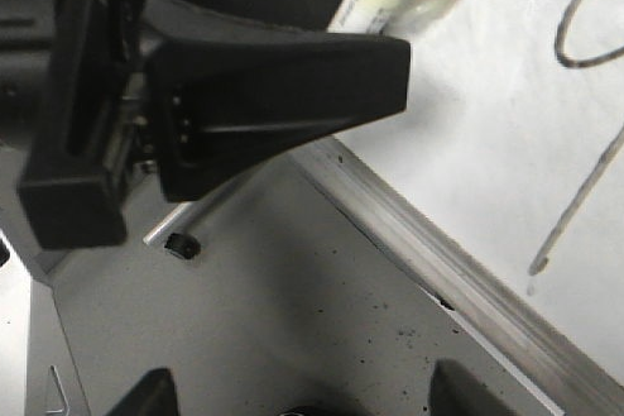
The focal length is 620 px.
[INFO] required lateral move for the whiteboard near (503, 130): right
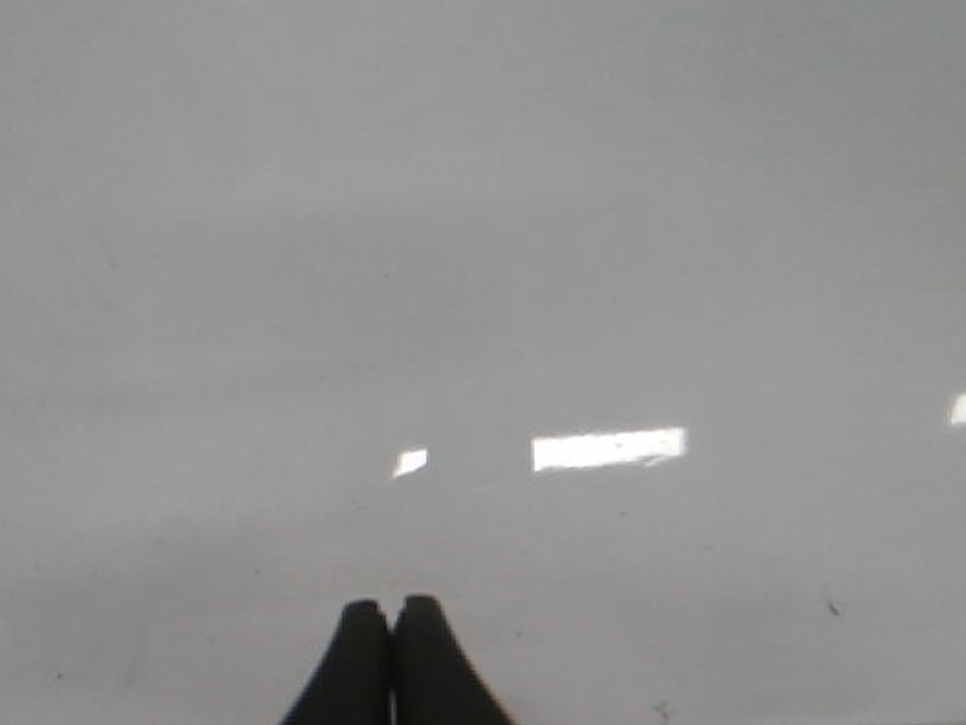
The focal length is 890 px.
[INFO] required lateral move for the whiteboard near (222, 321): left
